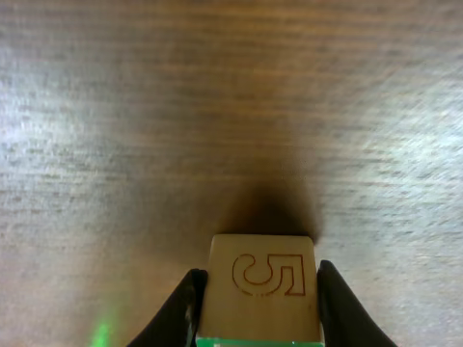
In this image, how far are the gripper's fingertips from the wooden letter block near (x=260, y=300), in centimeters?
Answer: 2.3 cm.
